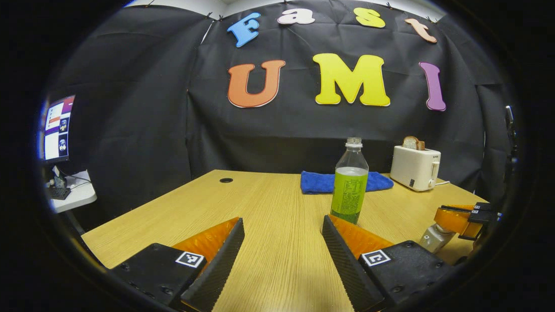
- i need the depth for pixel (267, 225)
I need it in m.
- 0.293 m or so.
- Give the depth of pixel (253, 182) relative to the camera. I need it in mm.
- That's 552 mm.
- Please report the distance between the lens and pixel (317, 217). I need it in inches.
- Roughly 12.4 in.
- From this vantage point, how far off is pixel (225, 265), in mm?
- Close to 82 mm.
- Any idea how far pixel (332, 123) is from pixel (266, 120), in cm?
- About 27.3 cm apart.
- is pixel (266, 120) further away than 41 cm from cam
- Yes.
